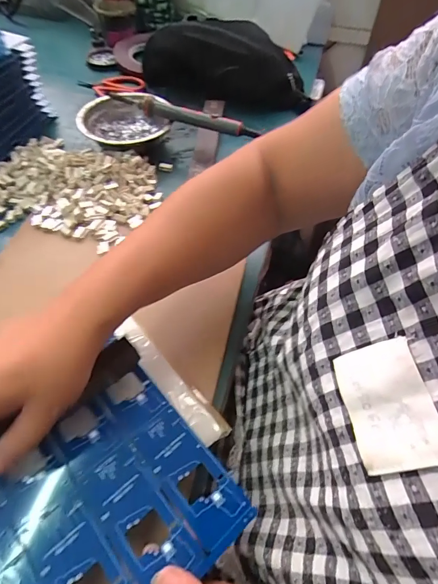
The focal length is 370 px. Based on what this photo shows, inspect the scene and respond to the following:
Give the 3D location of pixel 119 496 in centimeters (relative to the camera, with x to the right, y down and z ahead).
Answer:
(-6.7, 13.7, 25.3)

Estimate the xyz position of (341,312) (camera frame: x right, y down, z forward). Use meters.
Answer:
(0.070, 0.011, 0.207)

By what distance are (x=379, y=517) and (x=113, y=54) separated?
0.715 m

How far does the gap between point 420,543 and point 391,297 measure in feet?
0.352

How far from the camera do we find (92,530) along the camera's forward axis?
0.243 metres

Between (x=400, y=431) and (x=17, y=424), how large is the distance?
222 millimetres

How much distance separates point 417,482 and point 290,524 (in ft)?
0.402

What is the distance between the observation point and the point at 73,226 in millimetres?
423

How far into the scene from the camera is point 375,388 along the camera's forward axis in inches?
7.12

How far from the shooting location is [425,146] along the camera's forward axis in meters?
0.199

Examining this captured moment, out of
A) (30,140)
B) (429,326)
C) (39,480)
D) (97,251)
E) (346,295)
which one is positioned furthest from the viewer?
(30,140)

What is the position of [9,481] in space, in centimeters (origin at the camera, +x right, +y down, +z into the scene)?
(-14.3, 13.0, 25.9)

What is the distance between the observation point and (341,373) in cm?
19.8

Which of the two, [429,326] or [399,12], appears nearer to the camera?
[429,326]

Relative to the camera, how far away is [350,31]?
2.151 ft

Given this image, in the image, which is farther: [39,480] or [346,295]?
[39,480]

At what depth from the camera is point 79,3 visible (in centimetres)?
55.1

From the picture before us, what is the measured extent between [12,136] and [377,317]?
20.65 inches

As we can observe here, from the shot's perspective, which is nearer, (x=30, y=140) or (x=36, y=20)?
(x=30, y=140)

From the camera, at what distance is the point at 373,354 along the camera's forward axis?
188 mm

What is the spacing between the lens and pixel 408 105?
8.22 inches

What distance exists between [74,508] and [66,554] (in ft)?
0.079

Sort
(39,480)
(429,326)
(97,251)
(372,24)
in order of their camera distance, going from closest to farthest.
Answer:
(429,326), (39,480), (97,251), (372,24)
